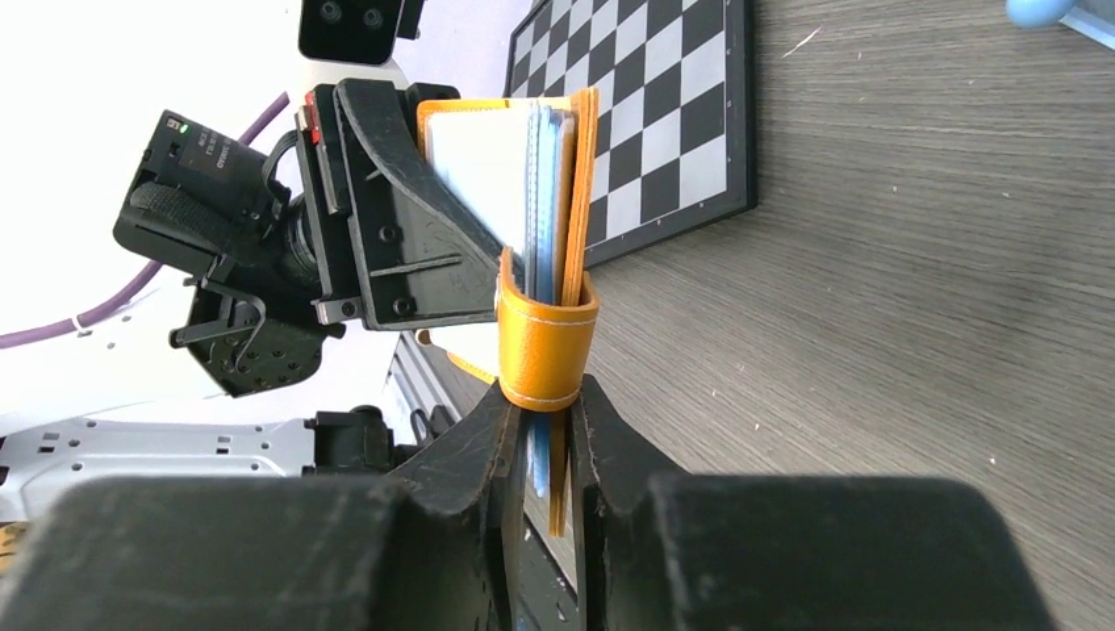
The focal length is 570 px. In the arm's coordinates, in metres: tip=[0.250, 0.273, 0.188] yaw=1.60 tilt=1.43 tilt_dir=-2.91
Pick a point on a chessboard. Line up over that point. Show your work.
Chessboard: at (663, 51)
Spot straight below the gripper: (893, 456)
Error right in the picture ≈ -0.068 m
Error up in the picture ≈ 0.282 m
Picture right, in the arm's axes = (cos(yaw), sin(yaw)) = (cos(1.60), sin(1.60)) = (-0.029, 1.000)
Picture up, in the arm's axes = (-sin(yaw), cos(yaw)) = (-1.000, -0.029)
Move = error right × picture right + error up × picture up = -0.068 × (-0.029, 1.000) + 0.282 × (-1.000, -0.029) = (-0.280, -0.076) m
New position = tip + move = (0.250, 0.273) + (-0.280, -0.076) = (-0.030, 0.197) m
Distance to move = √((-0.280)² + (-0.076)²) = 0.290 m
Already lined up (within 0.02 m)? 0.290 ≥ 0.02, so no
